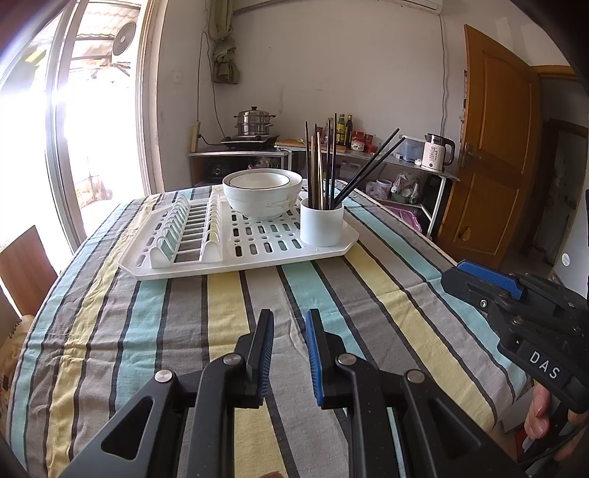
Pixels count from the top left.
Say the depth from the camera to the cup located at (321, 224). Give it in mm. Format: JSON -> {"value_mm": 327}
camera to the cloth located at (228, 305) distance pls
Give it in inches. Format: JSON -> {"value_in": 9.9}
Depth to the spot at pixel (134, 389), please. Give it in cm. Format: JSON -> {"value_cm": 14.7}
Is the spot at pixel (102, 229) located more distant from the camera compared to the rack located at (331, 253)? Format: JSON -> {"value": true}
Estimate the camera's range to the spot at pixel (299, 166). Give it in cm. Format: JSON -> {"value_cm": 157.9}
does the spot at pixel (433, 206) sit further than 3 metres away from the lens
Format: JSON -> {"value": false}
